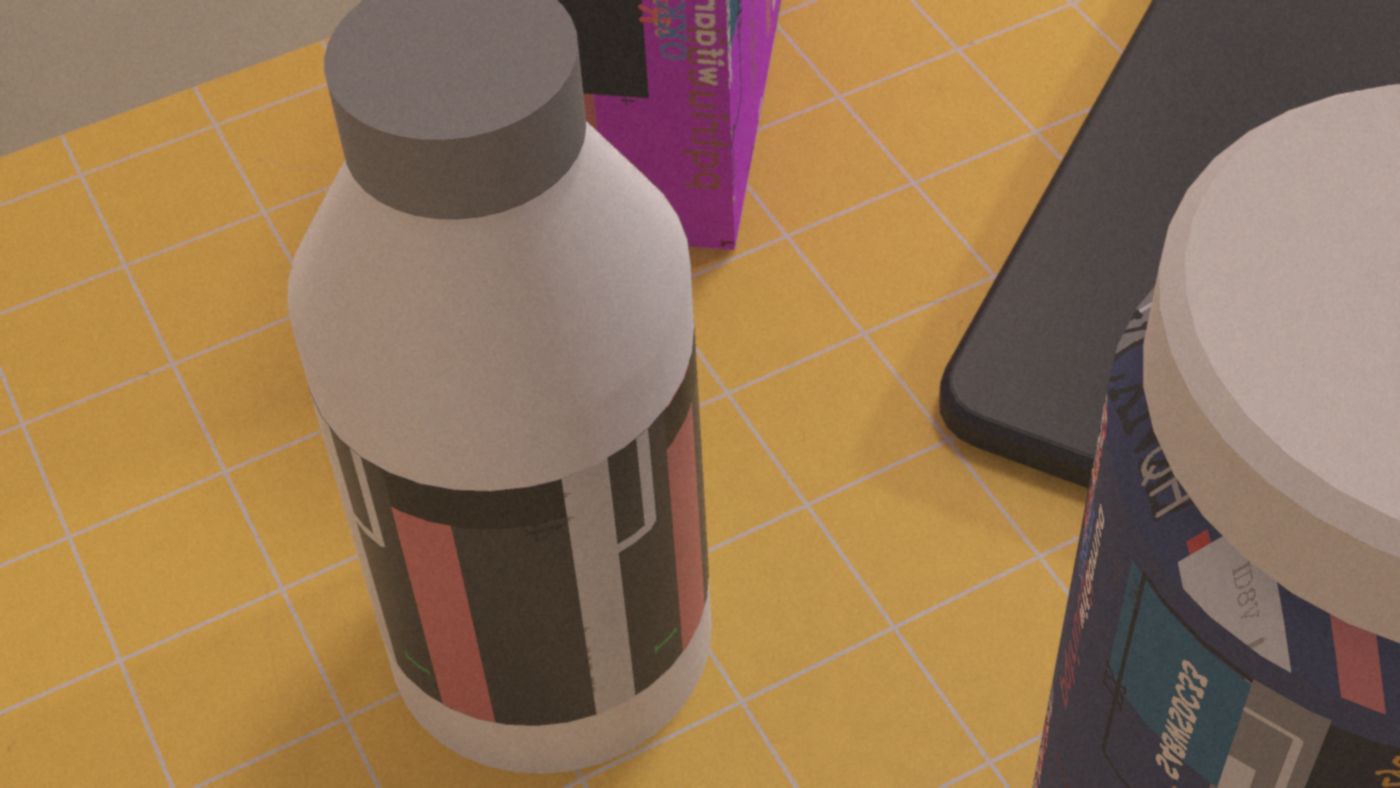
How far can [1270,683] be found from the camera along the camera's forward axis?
0.180m

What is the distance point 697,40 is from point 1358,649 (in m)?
0.202

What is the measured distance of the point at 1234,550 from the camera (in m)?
0.181

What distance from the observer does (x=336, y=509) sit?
35.5 cm

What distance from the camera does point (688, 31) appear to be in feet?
1.144

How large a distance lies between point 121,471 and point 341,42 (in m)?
0.146

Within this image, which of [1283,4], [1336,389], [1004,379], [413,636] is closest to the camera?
[1336,389]

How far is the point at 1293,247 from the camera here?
18.2cm

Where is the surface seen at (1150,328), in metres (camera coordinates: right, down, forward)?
(0.041, -0.006, 0.187)

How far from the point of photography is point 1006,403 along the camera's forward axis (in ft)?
1.162

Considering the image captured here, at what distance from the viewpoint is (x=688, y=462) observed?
28.7cm

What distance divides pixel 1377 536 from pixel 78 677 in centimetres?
23.5

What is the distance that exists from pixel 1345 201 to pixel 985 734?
0.510 feet

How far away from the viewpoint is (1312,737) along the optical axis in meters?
0.182

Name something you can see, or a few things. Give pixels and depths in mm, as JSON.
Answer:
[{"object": "bottle", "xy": [506, 387], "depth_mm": 251}]

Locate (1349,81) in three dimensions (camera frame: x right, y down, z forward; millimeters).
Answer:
(128, -62, 402)

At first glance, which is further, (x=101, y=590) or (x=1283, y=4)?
(x=1283, y=4)

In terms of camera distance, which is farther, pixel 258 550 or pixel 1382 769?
pixel 258 550
